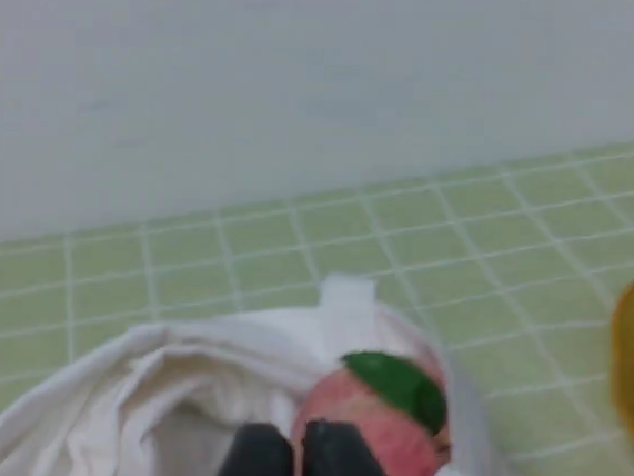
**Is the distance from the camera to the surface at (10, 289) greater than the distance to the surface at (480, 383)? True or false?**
true

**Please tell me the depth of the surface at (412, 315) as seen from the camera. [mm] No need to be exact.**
Looks like 549 millimeters.

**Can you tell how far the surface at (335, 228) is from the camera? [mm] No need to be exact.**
The camera is 629 millimeters from the surface at (335, 228).

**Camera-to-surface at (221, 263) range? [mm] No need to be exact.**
604 millimeters from the camera.

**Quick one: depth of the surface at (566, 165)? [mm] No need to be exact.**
I'd estimate 685 millimeters.

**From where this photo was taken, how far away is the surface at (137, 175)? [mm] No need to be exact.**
Approximately 625 millimeters.

